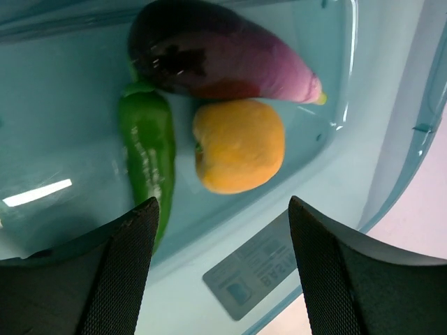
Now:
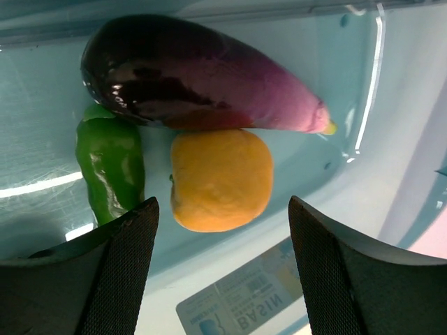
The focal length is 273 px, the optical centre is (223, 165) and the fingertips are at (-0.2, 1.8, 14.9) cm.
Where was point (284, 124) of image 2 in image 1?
[287, 93]
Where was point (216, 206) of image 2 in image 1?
[243, 164]
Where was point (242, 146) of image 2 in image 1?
[259, 110]
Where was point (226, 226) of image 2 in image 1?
[253, 183]
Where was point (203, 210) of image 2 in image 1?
[232, 169]
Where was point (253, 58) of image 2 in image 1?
[263, 34]
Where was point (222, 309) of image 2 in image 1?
[245, 273]
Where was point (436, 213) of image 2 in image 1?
[418, 162]
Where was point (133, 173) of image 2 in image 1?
[166, 142]
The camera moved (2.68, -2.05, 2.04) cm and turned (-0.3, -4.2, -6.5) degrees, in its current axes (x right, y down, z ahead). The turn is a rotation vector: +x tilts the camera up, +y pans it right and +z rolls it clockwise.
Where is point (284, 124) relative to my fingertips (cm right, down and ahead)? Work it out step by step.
In image 1: (287, 93)
Lens distortion: small
With the camera's turn undone = (287, 93) rotated by (0.3, 4.2, 6.5) degrees = (317, 99)
Parallax in x = 317 − 284 = 33 px
Pixels from centre = 317 − 223 = 94 px
Depth = (focal length × move right − pixels from centre × move ahead) / parallax = (273 × 2.68 − 94 × 2.04) / 33 = (731.64 − 191.76) / 33 = 539.88 / 33 = 16.4 cm
Right of the camera = (x − centre x) × depth / focal length = (284 − 223) × 16.4 / 273 = 3.7 cm
Down from the camera = (y − centre y) × depth / focal length = (124 − 165) × 16.4 / 273 = -2.5 cm
Offset = (right, down, depth) − fingertips = (3.7, -2.5, 16.4) − (-0.2, 1.8, 14.9) = (3.9, -4.3, 1.5) cm
If I closed now, would that point be between the fingertips? no
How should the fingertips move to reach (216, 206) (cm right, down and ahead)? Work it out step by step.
In image 1: (243, 164)
Lens distortion: small
With the camera's turn undone = (243, 164) rotated by (0.3, 4.2, 6.5) degrees = (263, 166)
Parallax in x = 263 − 216 = 47 px
Pixels from centre = 263 − 223 = 40 px
Depth = (focal length × move right − pixels from centre × move ahead) / parallax = (273 × 2.68 − 40 × 2.04) / 47 = (731.64 − 81.6) / 47 = 650.04 / 47 = 13.8 cm
Right of the camera = (x − centre x) × depth / focal length = (216 − 223) × 13.8 / 273 = -0.4 cm
Down from the camera = (y − centre y) × depth / focal length = (206 − 165) × 13.8 / 273 = 2.1 cm
Offset = (right, down, depth) − fingertips = (-0.4, 2.1, 13.8) − (-0.2, 1.8, 14.9) = (-0.2, 0.3, -1.1) cm
If I closed now, would that point be between the fingertips? yes
